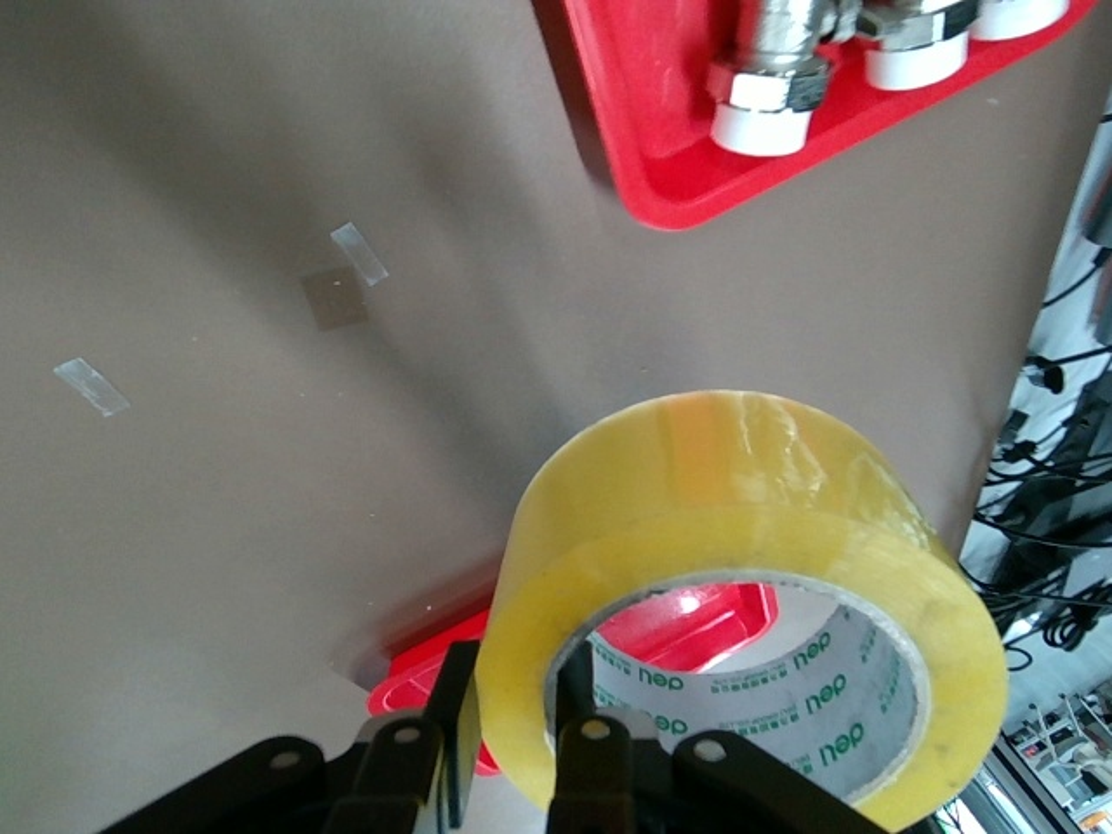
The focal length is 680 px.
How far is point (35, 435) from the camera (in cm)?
31.1
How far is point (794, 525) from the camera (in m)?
0.118
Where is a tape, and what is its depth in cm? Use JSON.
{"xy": [874, 685], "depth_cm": 16.4}
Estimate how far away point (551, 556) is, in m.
0.128
